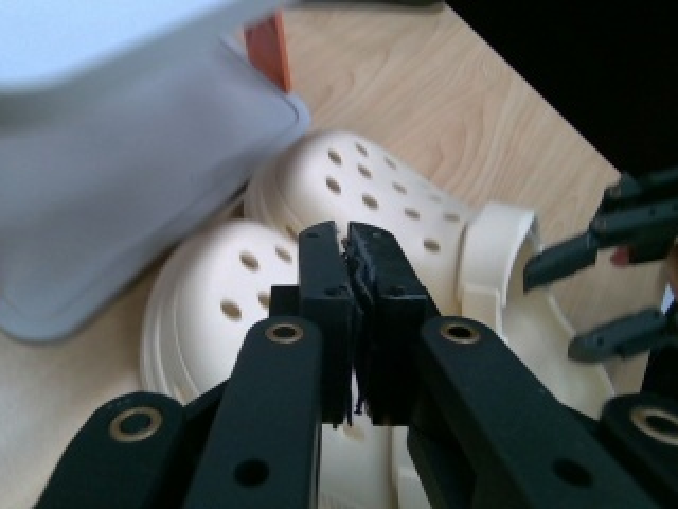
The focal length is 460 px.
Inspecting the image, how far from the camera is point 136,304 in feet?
0.77

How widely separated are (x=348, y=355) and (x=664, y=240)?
9.71 inches

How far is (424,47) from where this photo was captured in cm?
47.2

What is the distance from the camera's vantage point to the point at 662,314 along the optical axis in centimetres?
22.2

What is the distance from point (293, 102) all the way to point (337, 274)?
277 millimetres

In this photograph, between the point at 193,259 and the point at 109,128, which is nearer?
the point at 193,259

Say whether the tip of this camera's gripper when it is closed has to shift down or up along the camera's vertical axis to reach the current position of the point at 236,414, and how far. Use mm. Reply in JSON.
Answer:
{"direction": "down", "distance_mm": 18}

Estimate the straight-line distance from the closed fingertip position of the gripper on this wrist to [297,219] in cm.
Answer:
13.5

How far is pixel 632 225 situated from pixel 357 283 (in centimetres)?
21.4

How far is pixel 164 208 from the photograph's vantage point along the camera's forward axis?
25.5 cm

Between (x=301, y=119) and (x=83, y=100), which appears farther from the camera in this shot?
(x=301, y=119)

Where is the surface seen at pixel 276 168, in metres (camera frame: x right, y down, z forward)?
(-0.036, -0.048, 0.256)

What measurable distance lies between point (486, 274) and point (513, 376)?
162mm

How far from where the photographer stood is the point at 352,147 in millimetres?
267

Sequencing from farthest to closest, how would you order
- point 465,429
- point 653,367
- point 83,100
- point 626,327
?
1. point 653,367
2. point 626,327
3. point 83,100
4. point 465,429

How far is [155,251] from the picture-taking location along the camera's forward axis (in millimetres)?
241

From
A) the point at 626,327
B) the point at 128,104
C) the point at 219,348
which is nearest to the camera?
the point at 219,348

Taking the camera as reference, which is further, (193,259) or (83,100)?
(193,259)

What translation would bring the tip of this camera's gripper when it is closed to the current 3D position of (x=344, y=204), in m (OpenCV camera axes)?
(0.003, -0.028, 0.132)

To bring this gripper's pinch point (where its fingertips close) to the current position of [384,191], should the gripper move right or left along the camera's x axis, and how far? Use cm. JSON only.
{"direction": "right", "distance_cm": 2.5}

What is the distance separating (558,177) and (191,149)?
366mm

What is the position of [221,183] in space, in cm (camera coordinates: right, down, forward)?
(-7.4, -4.4, 28.1)

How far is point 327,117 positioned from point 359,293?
297 millimetres

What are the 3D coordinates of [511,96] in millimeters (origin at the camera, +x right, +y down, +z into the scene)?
(182, -168, 507)

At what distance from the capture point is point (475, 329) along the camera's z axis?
7.5 centimetres

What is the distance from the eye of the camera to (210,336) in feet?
0.59

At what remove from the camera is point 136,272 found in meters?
0.23
